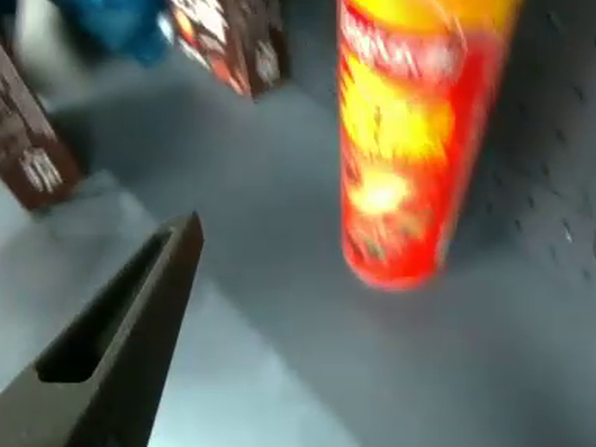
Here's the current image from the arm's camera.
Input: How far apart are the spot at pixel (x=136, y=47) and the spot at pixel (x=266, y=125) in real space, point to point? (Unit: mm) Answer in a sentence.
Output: It's about 134 mm.
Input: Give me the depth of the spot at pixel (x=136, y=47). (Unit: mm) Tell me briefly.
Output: 444 mm or so.
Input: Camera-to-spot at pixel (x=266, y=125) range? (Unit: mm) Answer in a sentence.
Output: That's 402 mm.
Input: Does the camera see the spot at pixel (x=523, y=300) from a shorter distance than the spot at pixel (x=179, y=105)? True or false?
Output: True.
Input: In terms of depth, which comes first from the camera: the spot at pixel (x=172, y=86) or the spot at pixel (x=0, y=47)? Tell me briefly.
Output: Going with the spot at pixel (x=0, y=47).
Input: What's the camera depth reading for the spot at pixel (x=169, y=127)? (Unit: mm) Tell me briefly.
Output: Roughly 402 mm.
